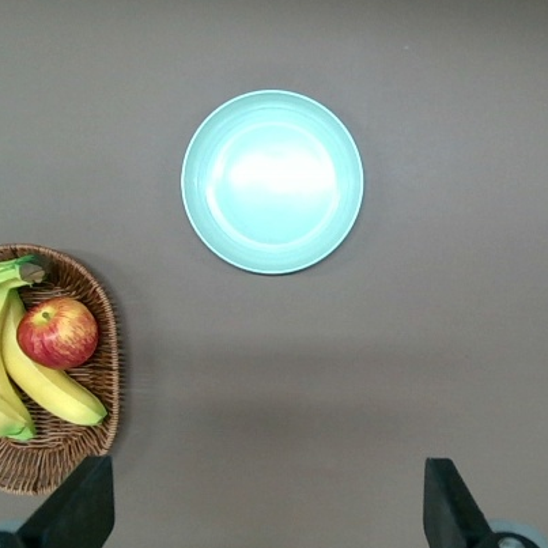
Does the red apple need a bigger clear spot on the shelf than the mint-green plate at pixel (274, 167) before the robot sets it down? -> No
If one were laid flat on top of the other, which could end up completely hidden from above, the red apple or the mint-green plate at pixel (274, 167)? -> The red apple
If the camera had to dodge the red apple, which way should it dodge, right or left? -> Right
